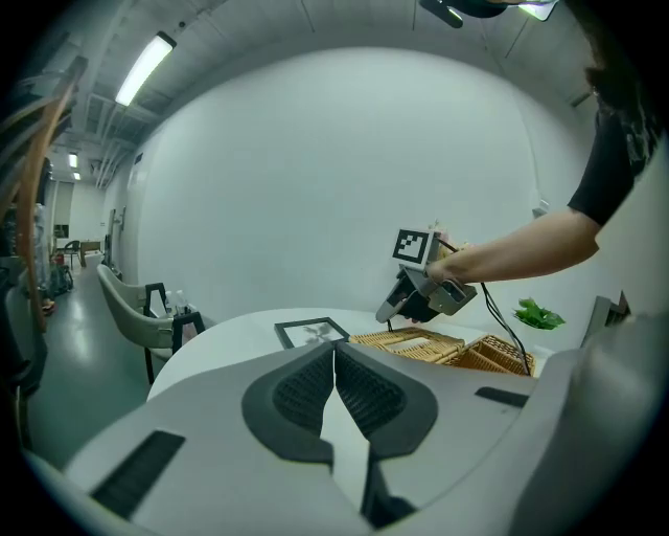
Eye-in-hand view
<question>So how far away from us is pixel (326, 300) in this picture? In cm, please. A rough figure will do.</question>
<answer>Roughly 62 cm.</answer>
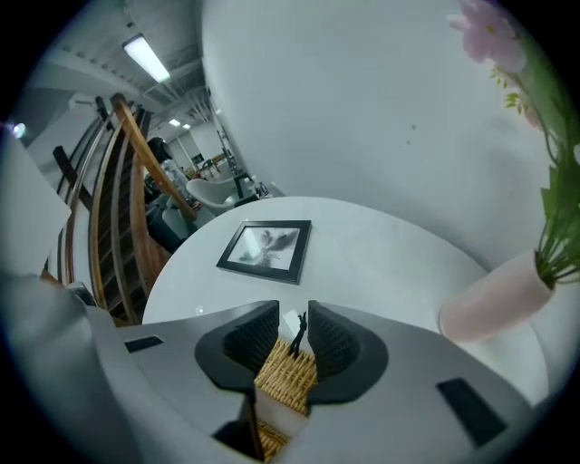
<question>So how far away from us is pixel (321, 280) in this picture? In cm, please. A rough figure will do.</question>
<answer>Roughly 19 cm.</answer>
